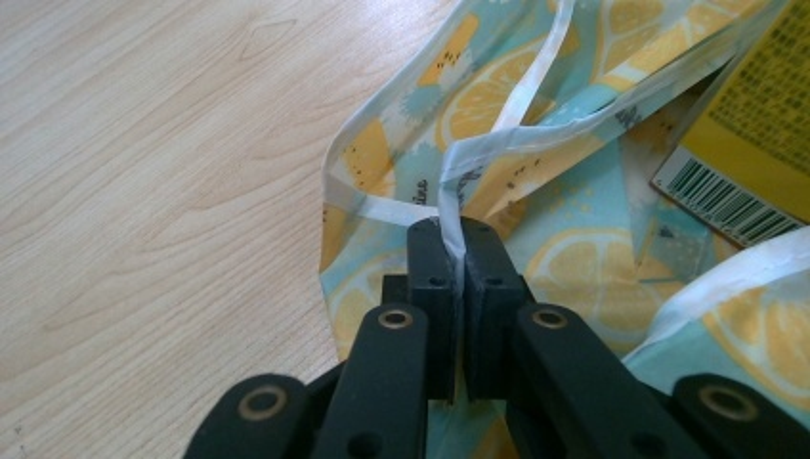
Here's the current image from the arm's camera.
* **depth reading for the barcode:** 4 inches
